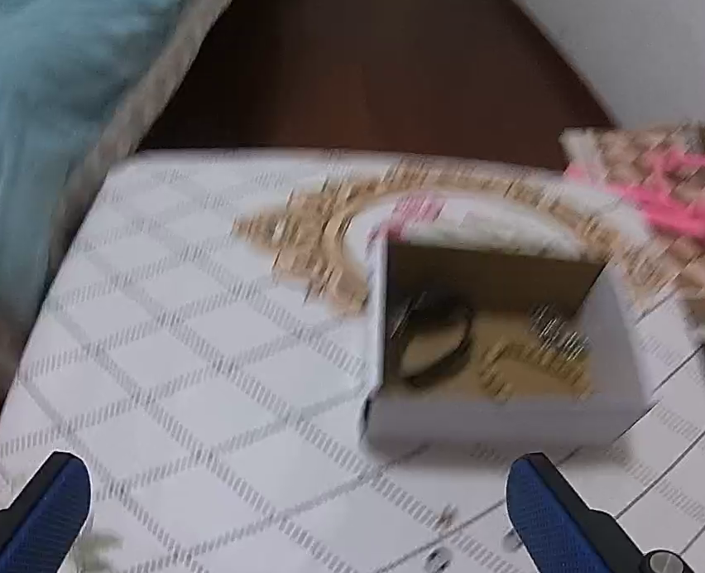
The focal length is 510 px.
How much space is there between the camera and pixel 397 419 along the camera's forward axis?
0.28 meters

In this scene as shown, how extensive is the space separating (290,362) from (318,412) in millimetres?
44

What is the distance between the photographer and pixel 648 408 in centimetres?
26.5

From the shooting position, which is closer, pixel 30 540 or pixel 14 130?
pixel 30 540

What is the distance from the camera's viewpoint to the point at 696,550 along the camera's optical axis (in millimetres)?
266

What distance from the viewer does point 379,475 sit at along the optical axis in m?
0.30

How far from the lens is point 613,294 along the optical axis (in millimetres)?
326

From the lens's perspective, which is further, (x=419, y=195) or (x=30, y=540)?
(x=419, y=195)

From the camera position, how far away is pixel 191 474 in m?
0.29

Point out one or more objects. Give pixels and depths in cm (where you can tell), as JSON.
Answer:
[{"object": "beaded bracelet", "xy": [531, 370]}, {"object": "black band", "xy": [429, 337]}, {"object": "open cardboard box", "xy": [499, 417], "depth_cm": 27.5}, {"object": "patterned table", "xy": [207, 406], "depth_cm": 32.4}]

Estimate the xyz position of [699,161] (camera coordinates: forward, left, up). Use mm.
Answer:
(815, -694, 249)

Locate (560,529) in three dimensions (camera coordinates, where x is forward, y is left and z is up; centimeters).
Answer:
(8.5, -4.2, -4.6)

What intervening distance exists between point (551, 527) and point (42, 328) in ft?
1.28

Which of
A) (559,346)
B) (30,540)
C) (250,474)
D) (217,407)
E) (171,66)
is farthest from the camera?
(171,66)

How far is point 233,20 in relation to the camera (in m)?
1.78

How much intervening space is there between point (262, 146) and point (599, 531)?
4.102 ft

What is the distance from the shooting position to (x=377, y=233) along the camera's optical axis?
435mm

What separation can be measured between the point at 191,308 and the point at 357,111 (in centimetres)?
111.4
